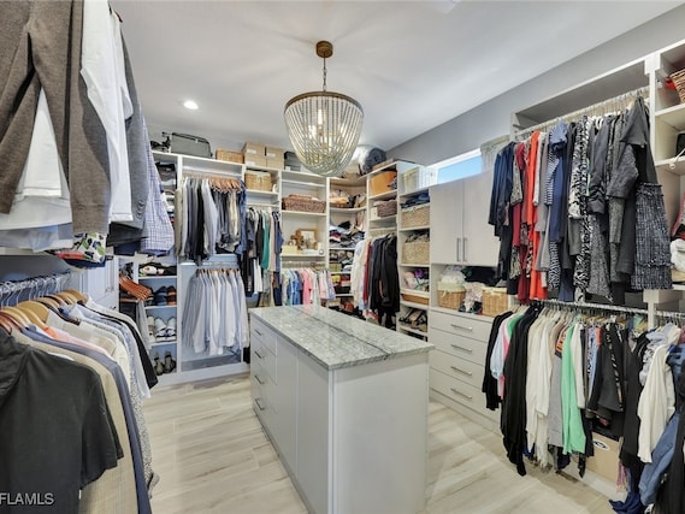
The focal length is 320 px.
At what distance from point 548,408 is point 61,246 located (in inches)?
87.7

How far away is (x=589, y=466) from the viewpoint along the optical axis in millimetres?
1771

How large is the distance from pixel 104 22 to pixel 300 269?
127 inches

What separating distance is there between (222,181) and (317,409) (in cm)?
268

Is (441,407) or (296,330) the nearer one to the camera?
(296,330)

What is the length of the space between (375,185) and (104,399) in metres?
3.46

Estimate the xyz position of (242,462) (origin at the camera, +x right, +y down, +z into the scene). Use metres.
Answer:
(-0.62, 1.29, 2.06)

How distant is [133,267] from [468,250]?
3124mm

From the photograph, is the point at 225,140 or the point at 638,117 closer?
the point at 638,117

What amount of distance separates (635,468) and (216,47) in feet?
11.1

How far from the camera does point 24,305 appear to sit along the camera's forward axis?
1.10m

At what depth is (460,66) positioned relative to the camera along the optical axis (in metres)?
2.36

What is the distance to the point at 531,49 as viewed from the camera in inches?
84.4

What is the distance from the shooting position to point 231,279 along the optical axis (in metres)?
3.44

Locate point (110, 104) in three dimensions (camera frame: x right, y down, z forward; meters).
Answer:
(-0.50, -0.33, 0.73)

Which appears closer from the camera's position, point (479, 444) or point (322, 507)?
point (322, 507)

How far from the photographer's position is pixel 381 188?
378 centimetres

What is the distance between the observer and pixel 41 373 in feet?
2.45

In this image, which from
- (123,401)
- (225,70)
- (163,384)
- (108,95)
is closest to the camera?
(108,95)

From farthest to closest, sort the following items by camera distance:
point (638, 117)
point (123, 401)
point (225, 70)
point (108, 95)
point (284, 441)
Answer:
point (225, 70) → point (284, 441) → point (638, 117) → point (123, 401) → point (108, 95)

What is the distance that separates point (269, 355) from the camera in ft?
7.12

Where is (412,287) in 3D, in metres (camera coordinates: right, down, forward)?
(0.74, 0.31, 3.33)

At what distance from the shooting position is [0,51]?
2.31 feet
